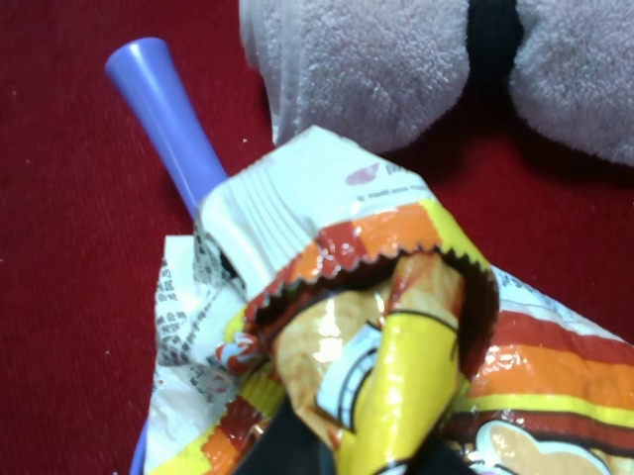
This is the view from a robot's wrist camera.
Q1. Taking depth into account, what's the distance between the spot at (112, 295) and the spot at (58, 88)? Give it in meters. Just the number.
A1. 0.105

Q2. Taking depth into account, what's the distance between the spot at (469, 102) and the spot at (436, 143)? Give it in meters. Just the number.
A2. 0.024

Q3. Taking depth into account, what's the distance between the spot at (611, 185) and the spot at (320, 29)? Give it in meters. Just the number.
A3. 0.132

Q4. From the camera, how far is the spot at (436, 143)? Give it in meters. Just the number.
A4. 0.252

Q5. Camera-to-spot at (112, 295) range? Give it in meters. Just the number.
A5. 0.240

Q6. What depth does the camera see the spot at (469, 102) at? Give it in meters. Just the number.
A6. 0.256

